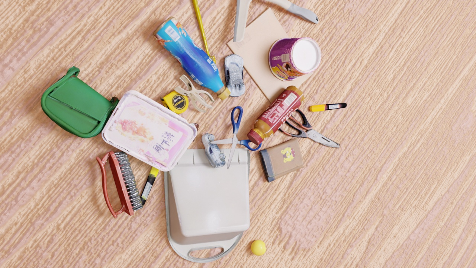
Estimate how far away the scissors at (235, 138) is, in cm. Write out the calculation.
Edges: (233, 108), (258, 149)
Physical span parallel to the image plane: about 11.9 cm
Apparent span = sqrt((258 - 233)^2 + (149 - 108)^2) = 48 px
Focal length: about 340 px
Depth = focal length * physical span / apparent span = 340 * 11.9 / 48 = 84.3 cm
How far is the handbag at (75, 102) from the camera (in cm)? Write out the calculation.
Edges: (47, 88), (102, 129)
Physical span parallel to the image plane: about 14.4 cm
Apparent span = sqrt((102 - 47)^2 + (129 - 88)^2) = 69 px
Depth = focal length * physical span / apparent span = 340 * 14.4 / 69 = 71.0 cm
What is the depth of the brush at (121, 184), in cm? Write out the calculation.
Edges: (110, 151), (130, 215)
Physical span parallel to the image plane: about 14.8 cm
Apparent span = sqrt((130 - 110)^2 + (215 - 151)^2) = 67 px
Depth = focal length * physical span / apparent span = 340 * 14.8 / 67 = 75.1 cm
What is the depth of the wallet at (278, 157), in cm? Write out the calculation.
Edges: (262, 167), (301, 153)
Physical span parallel to the image plane: about 10.9 cm
Apparent span = sqrt((301 - 262)^2 + (167 - 153)^2) = 41 px
Depth = focal length * physical span / apparent span = 340 * 10.9 / 41 = 90.4 cm
